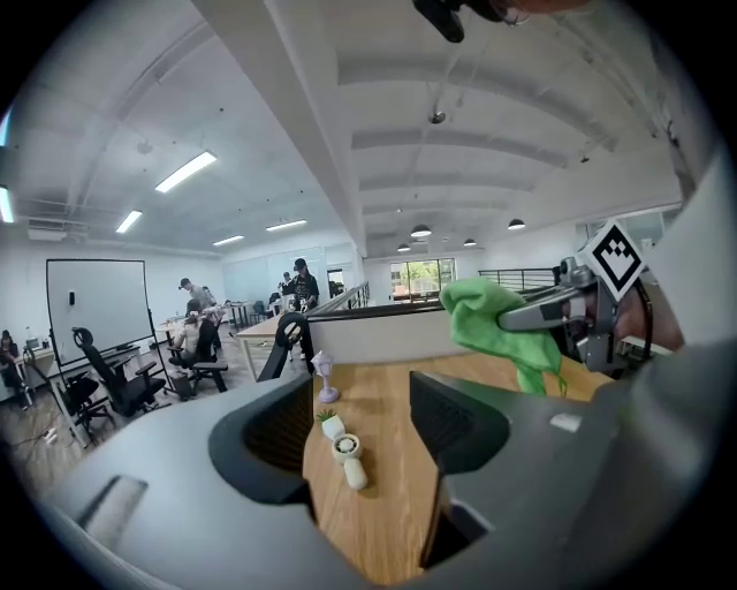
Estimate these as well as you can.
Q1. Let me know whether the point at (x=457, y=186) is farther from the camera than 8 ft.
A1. yep

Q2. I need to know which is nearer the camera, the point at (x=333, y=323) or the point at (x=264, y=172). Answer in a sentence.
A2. For the point at (x=333, y=323) versus the point at (x=264, y=172), closer to the camera is the point at (x=333, y=323).

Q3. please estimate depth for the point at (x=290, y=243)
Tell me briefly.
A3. The depth of the point at (x=290, y=243) is 18 ft.

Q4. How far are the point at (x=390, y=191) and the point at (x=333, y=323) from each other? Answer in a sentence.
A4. The point at (x=390, y=191) and the point at (x=333, y=323) sit about 16 ft from each other.

